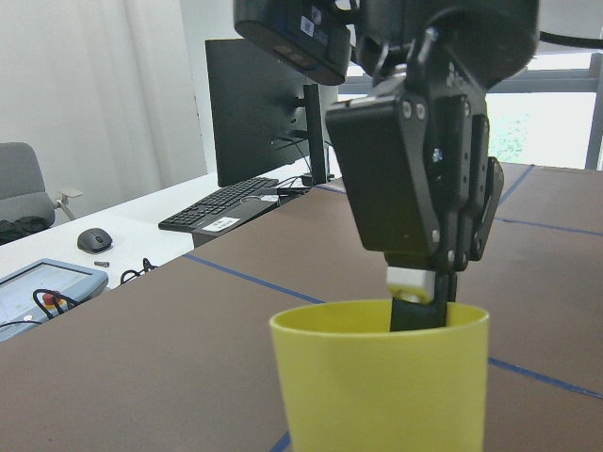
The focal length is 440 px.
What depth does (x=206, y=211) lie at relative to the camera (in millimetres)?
1212

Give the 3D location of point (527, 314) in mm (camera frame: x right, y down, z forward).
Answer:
(275, 106, 532)

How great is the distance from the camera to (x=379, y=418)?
0.472 ft

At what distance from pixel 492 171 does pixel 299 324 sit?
13.3 cm

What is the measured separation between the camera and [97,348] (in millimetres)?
535

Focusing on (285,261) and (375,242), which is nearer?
(375,242)

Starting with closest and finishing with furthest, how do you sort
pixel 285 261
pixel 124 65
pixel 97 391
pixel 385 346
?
pixel 385 346, pixel 97 391, pixel 285 261, pixel 124 65

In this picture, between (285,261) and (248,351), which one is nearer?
(248,351)

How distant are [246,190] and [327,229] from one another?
58.1 centimetres

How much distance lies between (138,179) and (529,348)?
2500mm

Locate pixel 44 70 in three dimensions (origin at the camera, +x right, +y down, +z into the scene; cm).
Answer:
(-132.4, -81.4, 224.5)

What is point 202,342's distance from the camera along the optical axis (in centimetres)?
53.1

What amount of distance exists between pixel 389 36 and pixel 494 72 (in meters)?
0.05

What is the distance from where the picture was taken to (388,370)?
0.14 m

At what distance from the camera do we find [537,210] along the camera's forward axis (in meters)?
0.83

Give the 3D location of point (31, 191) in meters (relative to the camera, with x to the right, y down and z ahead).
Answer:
(-1.266, -0.170, 2.046)

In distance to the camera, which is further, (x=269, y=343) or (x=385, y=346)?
(x=269, y=343)

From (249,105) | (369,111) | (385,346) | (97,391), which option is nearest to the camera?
(385,346)

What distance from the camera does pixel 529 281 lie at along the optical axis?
602mm

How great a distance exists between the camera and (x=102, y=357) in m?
0.52

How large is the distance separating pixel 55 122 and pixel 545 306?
2.50 meters

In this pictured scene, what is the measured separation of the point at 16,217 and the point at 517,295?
84.47 inches

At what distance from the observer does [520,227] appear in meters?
0.77
